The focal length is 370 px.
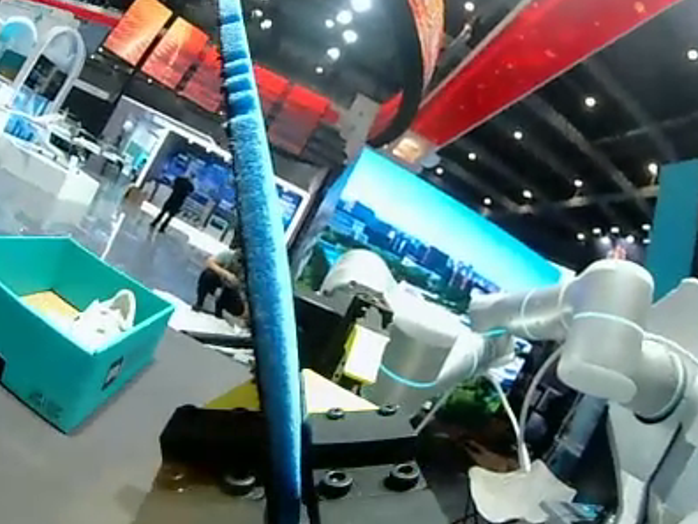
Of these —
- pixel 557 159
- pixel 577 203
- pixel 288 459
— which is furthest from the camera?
pixel 577 203

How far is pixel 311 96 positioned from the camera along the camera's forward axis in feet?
21.893

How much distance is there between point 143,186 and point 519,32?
6.543 meters

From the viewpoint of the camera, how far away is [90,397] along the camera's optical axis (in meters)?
0.388

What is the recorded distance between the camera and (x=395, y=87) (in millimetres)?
5883

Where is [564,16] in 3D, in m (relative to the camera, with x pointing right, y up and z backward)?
(2.473, 2.575, -2.915)

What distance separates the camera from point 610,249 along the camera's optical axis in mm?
6117

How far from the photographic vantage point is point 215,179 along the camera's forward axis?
20.891ft

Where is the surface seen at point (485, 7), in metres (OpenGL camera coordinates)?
(1.921, 3.272, -3.857)

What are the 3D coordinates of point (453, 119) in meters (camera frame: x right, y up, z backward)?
(1.737, 2.258, -5.550)

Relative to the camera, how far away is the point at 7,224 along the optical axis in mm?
2393

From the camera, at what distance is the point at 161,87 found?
19.365 ft

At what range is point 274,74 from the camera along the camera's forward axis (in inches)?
255.01

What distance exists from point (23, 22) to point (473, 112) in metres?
6.967

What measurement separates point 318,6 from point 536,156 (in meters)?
4.487

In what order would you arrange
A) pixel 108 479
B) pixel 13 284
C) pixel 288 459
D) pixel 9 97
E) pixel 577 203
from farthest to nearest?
1. pixel 577 203
2. pixel 9 97
3. pixel 13 284
4. pixel 108 479
5. pixel 288 459

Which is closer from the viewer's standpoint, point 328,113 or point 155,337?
point 155,337

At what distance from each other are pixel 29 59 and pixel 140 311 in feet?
18.067

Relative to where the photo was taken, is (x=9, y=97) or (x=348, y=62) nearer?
(x=9, y=97)

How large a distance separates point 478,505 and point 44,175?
18.422ft

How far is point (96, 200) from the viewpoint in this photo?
5.040 m

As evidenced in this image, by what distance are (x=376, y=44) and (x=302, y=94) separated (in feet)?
6.772

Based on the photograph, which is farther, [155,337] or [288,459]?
[155,337]
